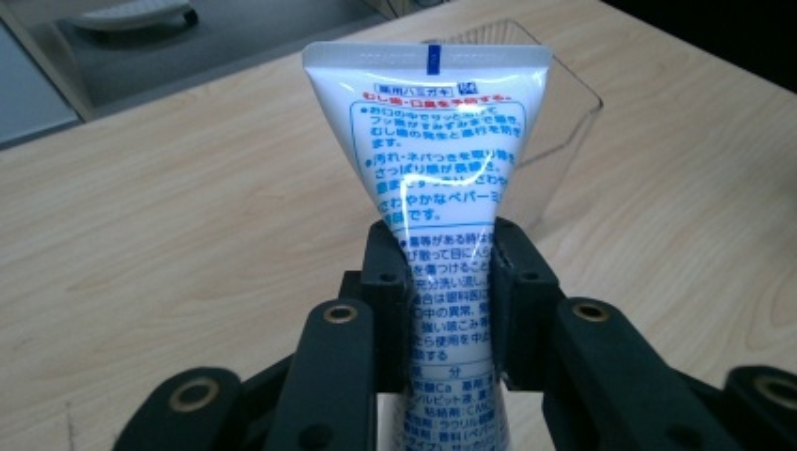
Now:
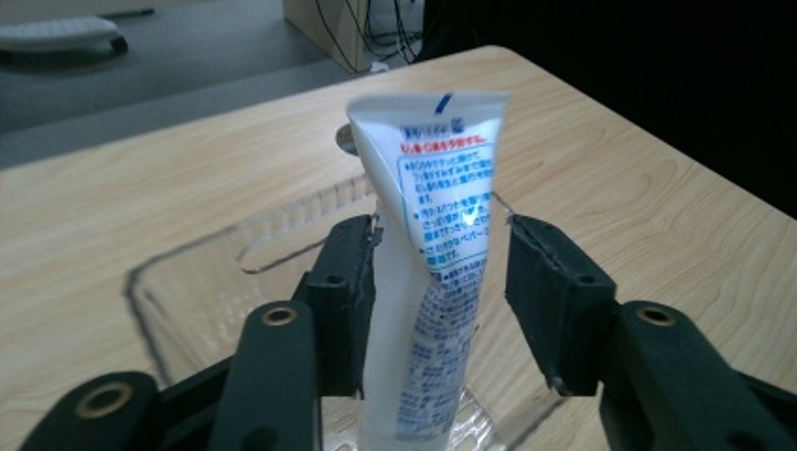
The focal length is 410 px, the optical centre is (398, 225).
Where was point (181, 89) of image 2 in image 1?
[248, 52]
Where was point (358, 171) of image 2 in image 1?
hidden
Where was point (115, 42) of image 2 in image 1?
[188, 15]
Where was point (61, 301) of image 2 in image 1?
[265, 148]
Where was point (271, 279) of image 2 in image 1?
hidden
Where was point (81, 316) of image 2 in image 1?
[279, 155]
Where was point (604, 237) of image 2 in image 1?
[618, 105]
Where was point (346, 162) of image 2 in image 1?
hidden
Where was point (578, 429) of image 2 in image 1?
[589, 206]
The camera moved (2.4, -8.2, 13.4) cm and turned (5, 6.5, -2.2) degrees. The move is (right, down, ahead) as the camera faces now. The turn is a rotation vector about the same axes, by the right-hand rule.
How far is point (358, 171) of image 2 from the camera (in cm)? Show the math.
Same point in image 1: hidden, so can't triangulate
Estimated depth ≈ 30.7 cm
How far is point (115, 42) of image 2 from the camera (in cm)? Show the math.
Same point in image 1: (188, 15)
Lens distortion: small
Without the rotation = (188, 15) rotated by (-5, -6.5, 2.2) degrees = (144, 38)
Disparity in x = 144 − 115 = 29 px
Pixels from centre = 144 − 398 = -254 px
Depth = (focal length × move right − pixels from centre × move ahead) ÷ disparity = (410 × 2.4 − (-254) × 13.4) ÷ 29 = (984 − (-3403.6)) ÷ 29 = 4387.6 ÷ 29 = 151.3 cm
